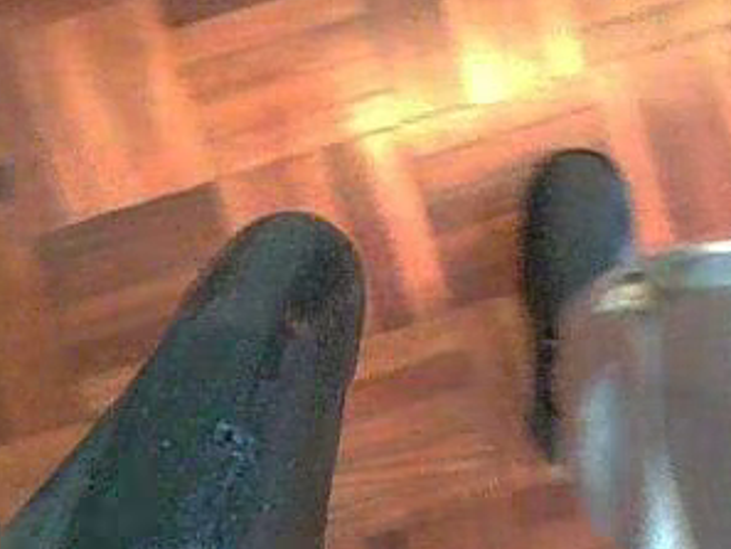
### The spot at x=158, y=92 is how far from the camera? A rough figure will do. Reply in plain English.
Depth: 66 cm.

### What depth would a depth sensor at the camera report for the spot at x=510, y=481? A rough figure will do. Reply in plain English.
It's roughly 64 cm from the lens.

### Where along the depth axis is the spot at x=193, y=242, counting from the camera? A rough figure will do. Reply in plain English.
The spot at x=193, y=242 sits about 67 cm away.

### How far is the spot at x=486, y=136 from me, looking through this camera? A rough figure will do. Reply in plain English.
Maybe 63 cm.

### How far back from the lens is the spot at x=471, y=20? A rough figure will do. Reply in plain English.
That's 63 cm.

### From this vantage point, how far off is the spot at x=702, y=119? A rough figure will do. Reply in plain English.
About 60 cm from the camera.

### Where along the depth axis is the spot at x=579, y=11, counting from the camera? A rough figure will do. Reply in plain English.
The depth is 61 cm.

